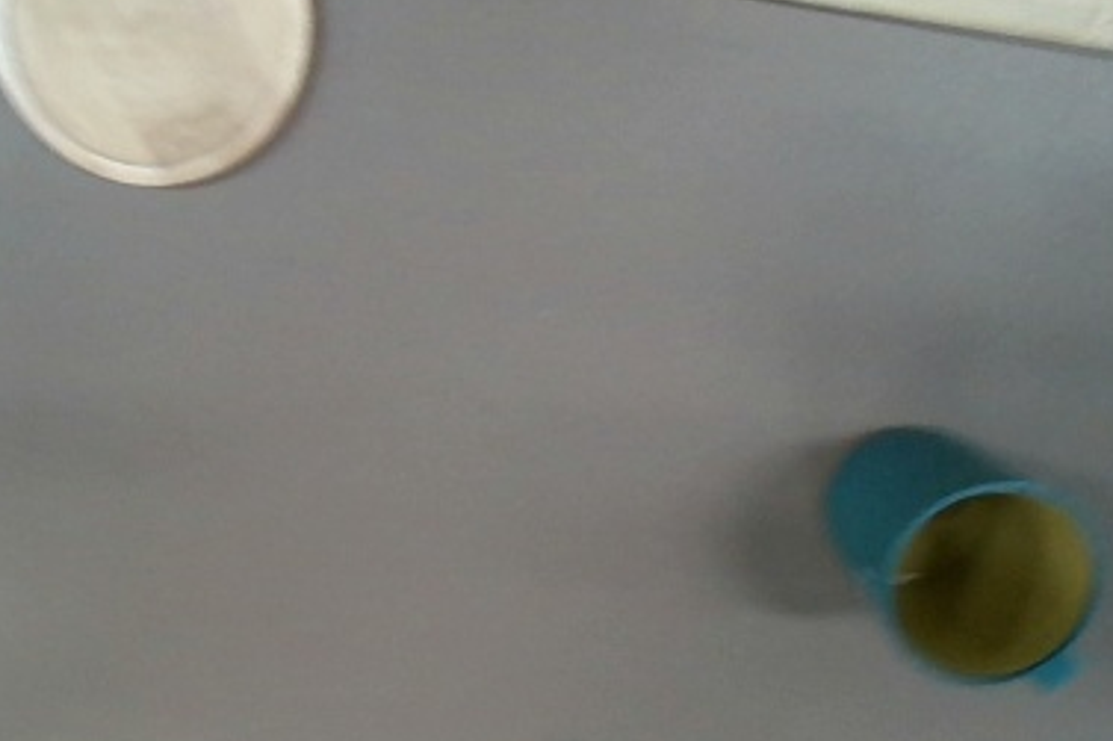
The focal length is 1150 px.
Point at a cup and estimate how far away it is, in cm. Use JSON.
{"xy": [949, 559], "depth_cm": 51.8}
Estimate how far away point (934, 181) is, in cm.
48.5
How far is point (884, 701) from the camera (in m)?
0.55
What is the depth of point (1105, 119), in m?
0.47
